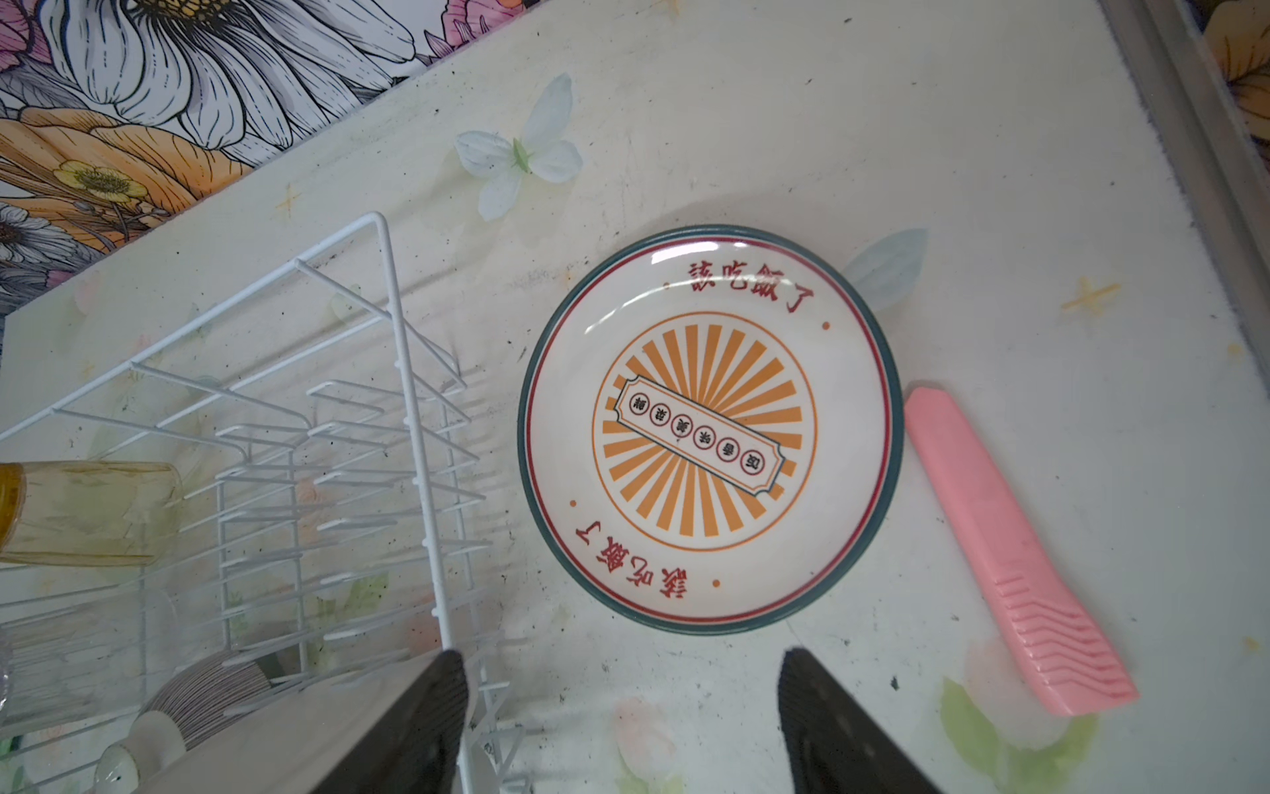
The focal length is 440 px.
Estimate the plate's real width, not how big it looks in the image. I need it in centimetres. 20 centimeters
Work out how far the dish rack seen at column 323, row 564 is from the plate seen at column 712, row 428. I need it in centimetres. 32 centimeters
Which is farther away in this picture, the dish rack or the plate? The dish rack
